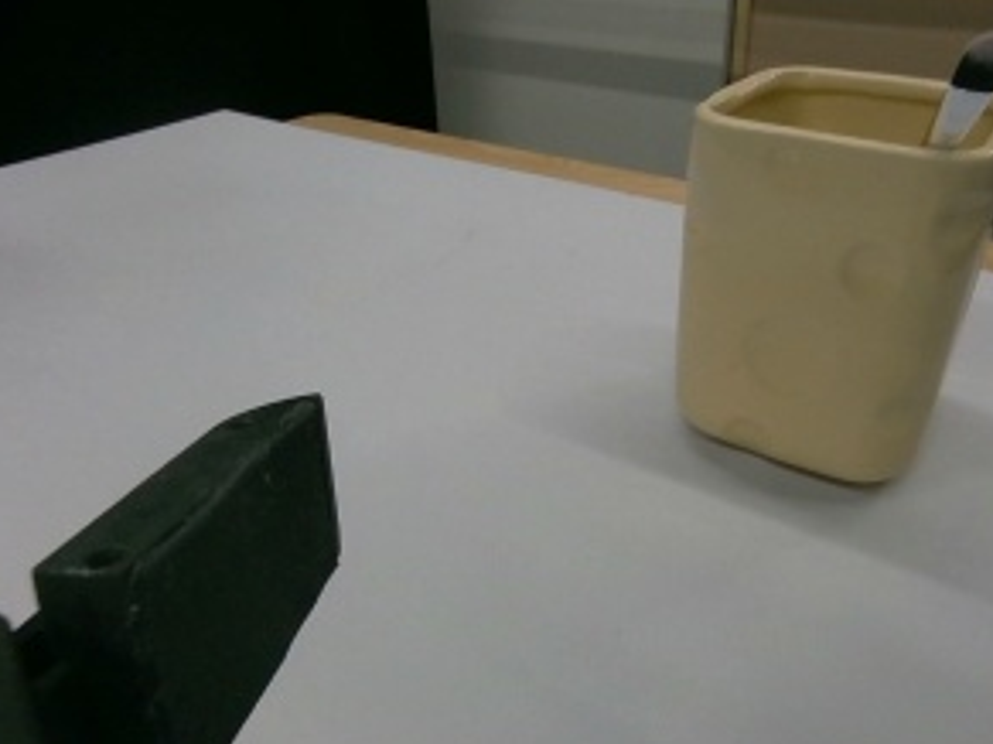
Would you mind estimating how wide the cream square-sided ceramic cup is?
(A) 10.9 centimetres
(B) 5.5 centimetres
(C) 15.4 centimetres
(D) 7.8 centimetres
(D)

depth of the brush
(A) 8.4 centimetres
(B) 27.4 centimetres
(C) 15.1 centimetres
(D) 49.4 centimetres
(C)

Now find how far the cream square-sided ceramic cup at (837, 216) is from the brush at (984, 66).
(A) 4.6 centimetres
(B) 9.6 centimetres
(A)

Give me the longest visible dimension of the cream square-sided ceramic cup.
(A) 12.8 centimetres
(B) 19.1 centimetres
(A)

